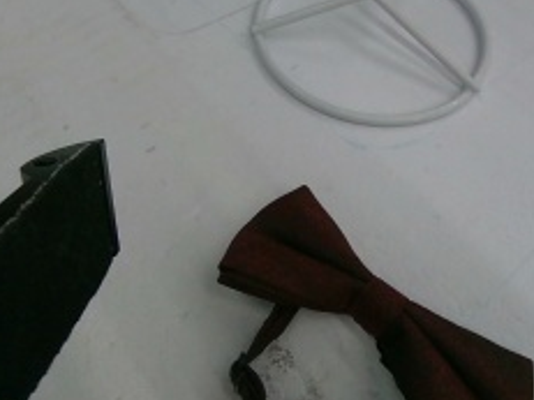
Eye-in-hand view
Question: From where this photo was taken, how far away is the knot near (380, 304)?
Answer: About 183 mm.

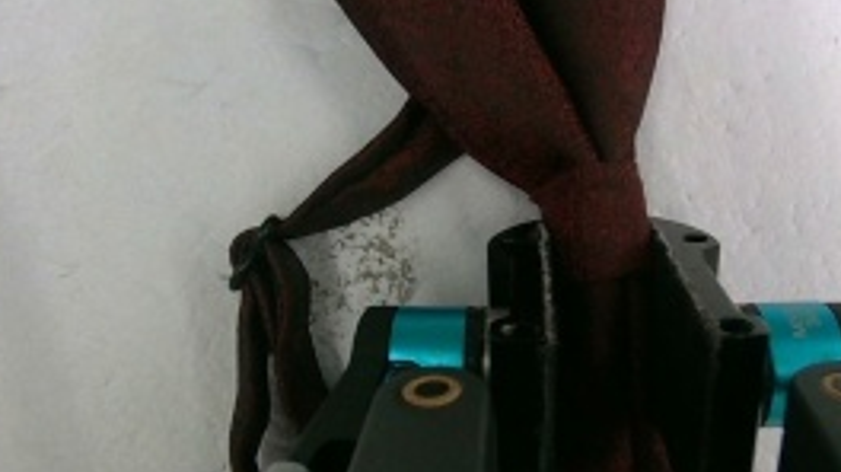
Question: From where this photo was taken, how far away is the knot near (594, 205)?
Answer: About 88 mm.

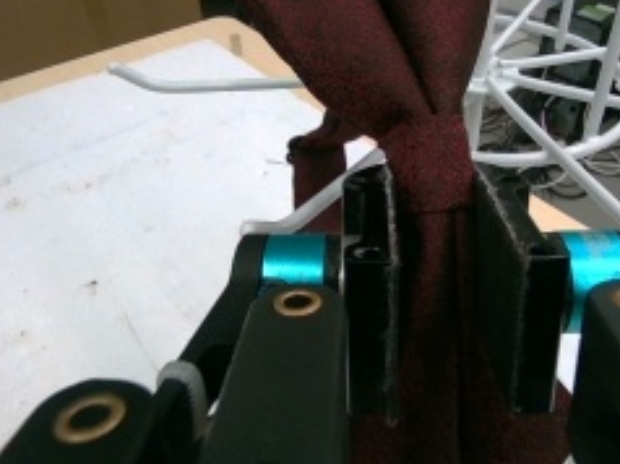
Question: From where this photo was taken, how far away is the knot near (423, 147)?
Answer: About 99 mm.

